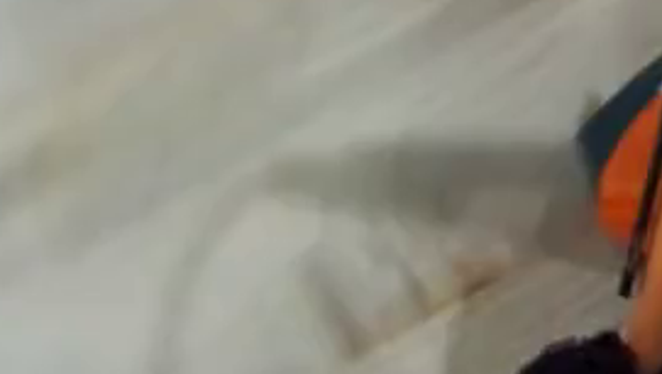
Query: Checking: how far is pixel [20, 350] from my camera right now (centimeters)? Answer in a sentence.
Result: Relative to the camera, pixel [20, 350] sits at a depth of 37.8 cm.
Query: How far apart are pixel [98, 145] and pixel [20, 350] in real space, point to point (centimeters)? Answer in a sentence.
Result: The distance from pixel [98, 145] to pixel [20, 350] is 9.0 cm.
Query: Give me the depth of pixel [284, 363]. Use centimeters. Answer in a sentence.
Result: From where the picture was taken, pixel [284, 363] is about 36.2 cm away.
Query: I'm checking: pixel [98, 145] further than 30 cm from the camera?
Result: Yes
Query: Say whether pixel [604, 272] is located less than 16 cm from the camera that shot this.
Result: No
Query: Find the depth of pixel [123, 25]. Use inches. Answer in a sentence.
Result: In camera coordinates, pixel [123, 25] has a depth of 15.0 in.
